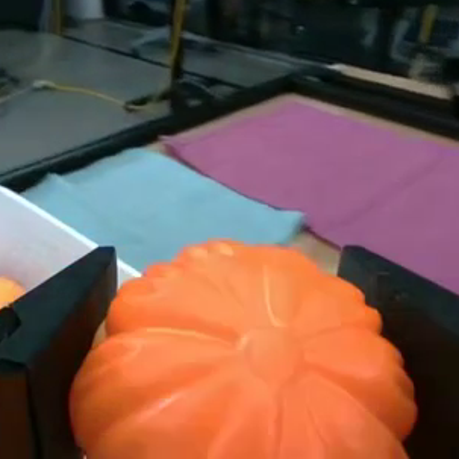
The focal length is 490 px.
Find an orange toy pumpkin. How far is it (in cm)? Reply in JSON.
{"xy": [246, 359], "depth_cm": 6.3}
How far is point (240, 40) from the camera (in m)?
4.059
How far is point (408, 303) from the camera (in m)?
0.079
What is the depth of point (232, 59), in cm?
387.8
